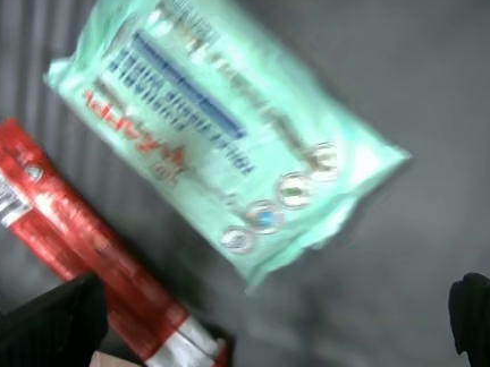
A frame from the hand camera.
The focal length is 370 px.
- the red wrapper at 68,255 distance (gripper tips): 111 millimeters
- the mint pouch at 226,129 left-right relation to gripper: left
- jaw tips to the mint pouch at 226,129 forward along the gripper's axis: 51 millimeters
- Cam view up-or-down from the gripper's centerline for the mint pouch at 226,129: up
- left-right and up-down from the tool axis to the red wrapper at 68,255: 92 millimeters to the left, 33 millimeters down
